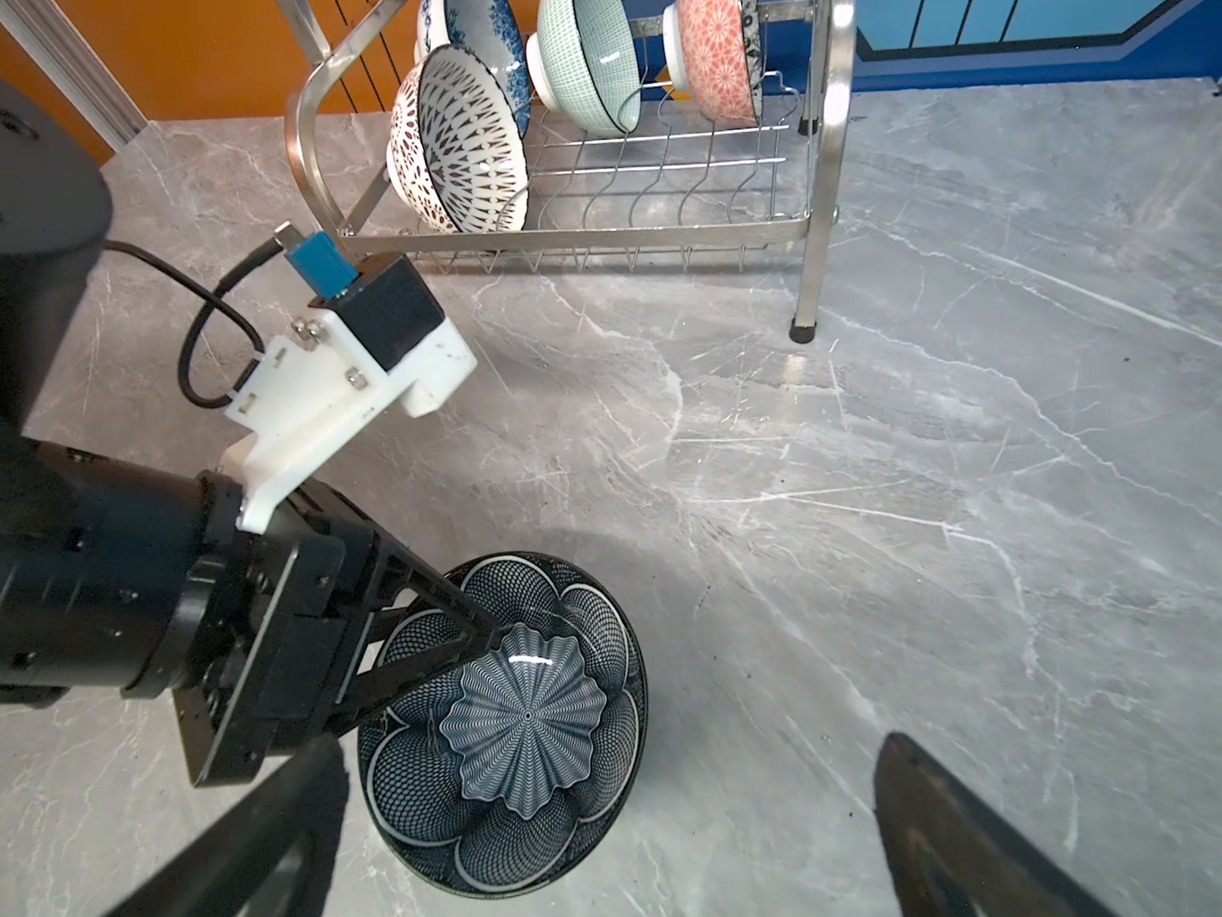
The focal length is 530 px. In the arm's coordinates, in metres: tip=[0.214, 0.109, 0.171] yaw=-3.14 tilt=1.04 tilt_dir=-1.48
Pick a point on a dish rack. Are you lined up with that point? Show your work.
Dish rack: pixel (675, 191)
Going straight down, the gripper lands at: (668, 802)
Gap right in the image ≈ 0.028 m
Gap up in the image ≈ 0.411 m
Image right, in the arm's axes = (cos(yaw), sin(yaw)) = (cos(-3.14), sin(-3.14)) = (-1.000, -0.002)
Image up, in the arm's axes = (-sin(yaw), cos(yaw)) = (0.002, -1.000)
Move = gap right * image right + gap up * image up = 0.028 * (-1.000, -0.002) + 0.411 * (0.002, -1.000) = (-0.027, -0.411) m
Goal = tip + move = (0.214, 0.109) + (-0.027, -0.411) = (0.187, -0.302) m
Distance to move = sqrt((-0.027)^2 + (-0.411)^2) = 0.412 m
Lined up (within 0.02 m)? 0.412 >= 0.02, so no
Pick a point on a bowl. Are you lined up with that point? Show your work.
Bowl: pixel (455, 162)
Going straight down, the gripper lands at: (668, 802)
Gap right in the image ≈ -0.131 m
Gap up in the image ≈ 0.370 m
Image right, in the arm's axes = (cos(yaw), sin(yaw)) = (cos(-3.14), sin(-3.14)) = (-1.000, -0.002)
Image up, in the arm's axes = (-sin(yaw), cos(yaw)) = (0.002, -1.000)
Move = gap right * image right + gap up * image up = -0.131 * (-1.000, -0.002) + 0.370 * (0.002, -1.000) = (0.132, -0.370) m
Goal = tip + move = (0.214, 0.109) + (0.132, -0.370) = (0.346, -0.261) m
Distance to move = sqrt(0.132^2 + (-0.370)^2) = 0.393 m
Lined up (within 0.02 m)? 0.393 >= 0.02, so no
